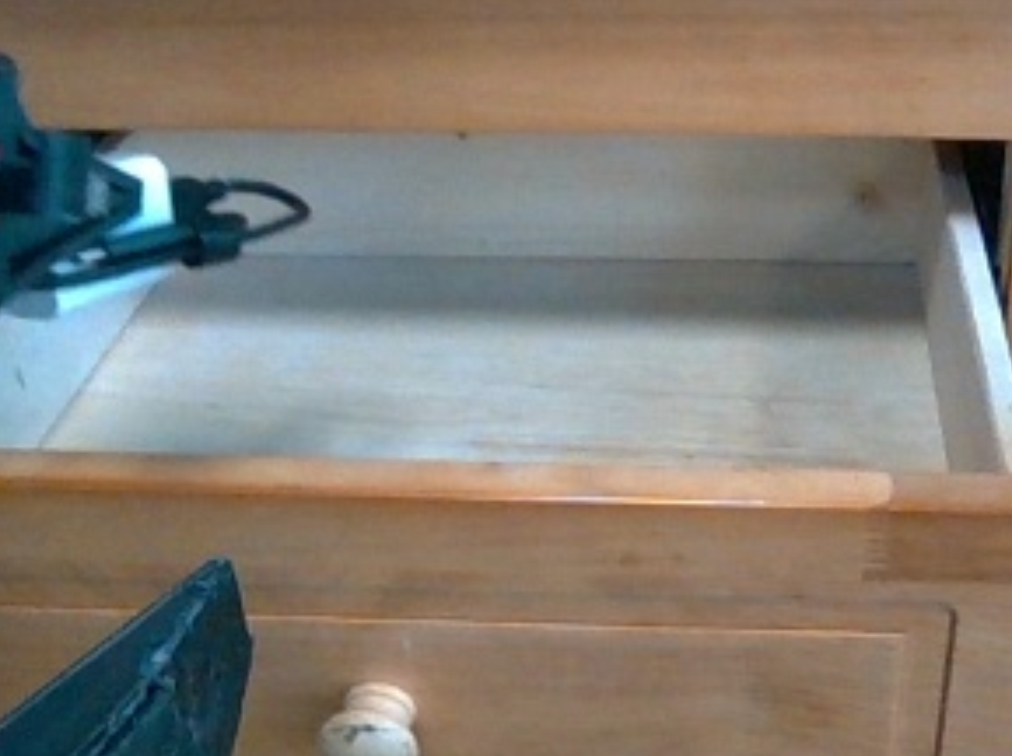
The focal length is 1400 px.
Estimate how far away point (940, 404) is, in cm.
51.3
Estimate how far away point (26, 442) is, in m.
0.50
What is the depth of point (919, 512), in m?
0.32
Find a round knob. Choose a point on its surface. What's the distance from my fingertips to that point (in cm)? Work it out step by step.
Where the fingertips would meet: at (792, 596), depth ~ 10.0 cm
Round knob: at (372, 747), depth ~ 34.3 cm
Ahead = object depth - fingertip depth = 34.3 - 10.0 = 24.3 cm
Right of the fingertips ~ -8.4 cm
Down from the fingertips ~ 9.2 cm
Distance = sqrt(ahead**2 + right**2 + down**2) = sqrt(24.3**2 + (-8.4)**2 + 9.2**2) = 27.3 cm
